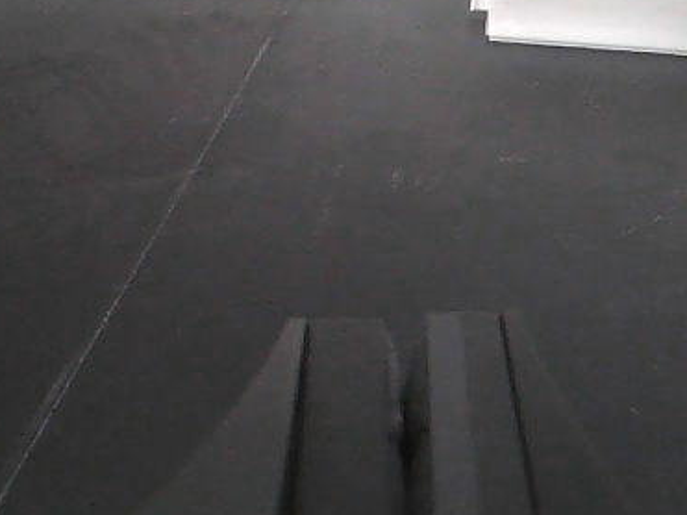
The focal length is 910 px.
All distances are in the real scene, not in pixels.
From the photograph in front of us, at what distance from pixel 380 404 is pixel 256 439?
0.56 inches

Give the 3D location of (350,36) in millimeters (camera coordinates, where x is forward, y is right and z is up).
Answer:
(565, 4, 139)

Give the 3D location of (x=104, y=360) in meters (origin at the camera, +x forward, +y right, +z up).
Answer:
(0.341, -0.085, -0.036)

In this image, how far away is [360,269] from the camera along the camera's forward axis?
1.248 ft

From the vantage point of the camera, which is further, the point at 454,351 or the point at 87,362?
the point at 87,362

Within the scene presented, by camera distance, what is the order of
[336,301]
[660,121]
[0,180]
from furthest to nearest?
[660,121] → [0,180] → [336,301]

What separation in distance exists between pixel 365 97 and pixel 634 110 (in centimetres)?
14.7

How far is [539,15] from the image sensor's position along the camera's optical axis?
1.768ft

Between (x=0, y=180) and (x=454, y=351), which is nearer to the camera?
(x=454, y=351)

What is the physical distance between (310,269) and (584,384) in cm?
12.0

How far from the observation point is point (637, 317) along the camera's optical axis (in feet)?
1.164

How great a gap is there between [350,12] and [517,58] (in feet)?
0.413

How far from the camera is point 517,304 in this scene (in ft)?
1.183

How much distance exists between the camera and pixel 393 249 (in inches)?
15.38

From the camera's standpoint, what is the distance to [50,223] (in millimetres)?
408

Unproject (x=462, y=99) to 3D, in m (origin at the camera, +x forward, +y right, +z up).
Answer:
(0.496, 0.066, 0.087)

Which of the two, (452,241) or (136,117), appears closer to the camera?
(452,241)

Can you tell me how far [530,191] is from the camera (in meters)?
0.425

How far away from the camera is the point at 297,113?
1.597 ft

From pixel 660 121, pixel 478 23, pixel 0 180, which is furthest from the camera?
pixel 478 23

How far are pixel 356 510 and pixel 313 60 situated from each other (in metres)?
0.475

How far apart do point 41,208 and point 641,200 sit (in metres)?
0.272

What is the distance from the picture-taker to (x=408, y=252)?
38.8cm
